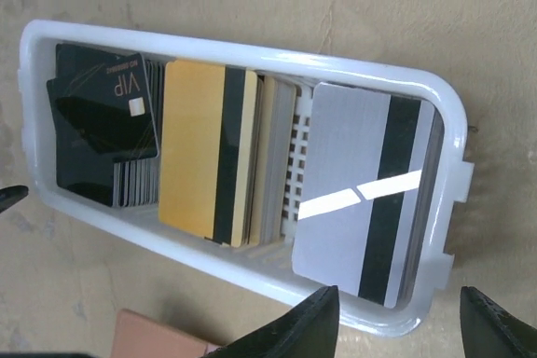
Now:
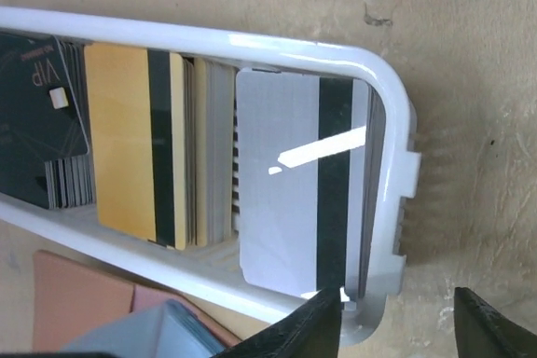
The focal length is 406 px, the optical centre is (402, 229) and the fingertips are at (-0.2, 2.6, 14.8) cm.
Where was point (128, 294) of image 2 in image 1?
[199, 350]
